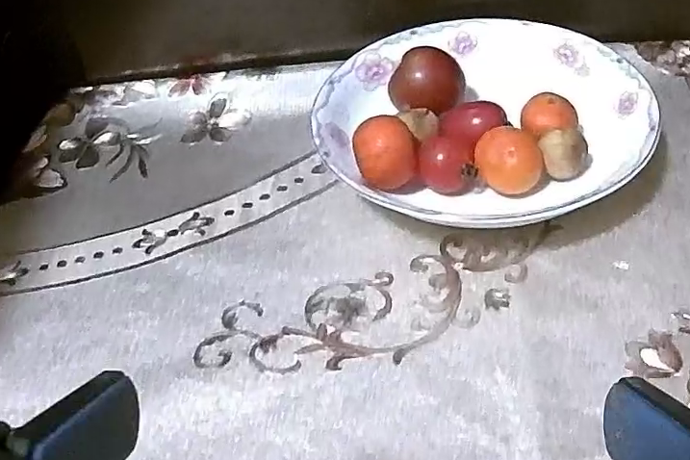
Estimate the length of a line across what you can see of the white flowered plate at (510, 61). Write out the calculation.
Actual span ≈ 17.7 cm
Edges: (311, 123), (659, 123)
Apparent span = 659 - 311 = 348 px
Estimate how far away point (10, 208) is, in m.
0.389
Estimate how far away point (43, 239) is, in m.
0.366
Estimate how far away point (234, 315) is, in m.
0.317
